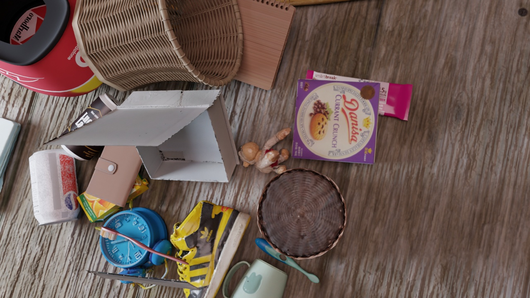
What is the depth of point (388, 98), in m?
0.702
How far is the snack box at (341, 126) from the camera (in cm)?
68.6
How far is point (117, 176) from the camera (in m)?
0.704
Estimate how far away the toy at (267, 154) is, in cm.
69.9
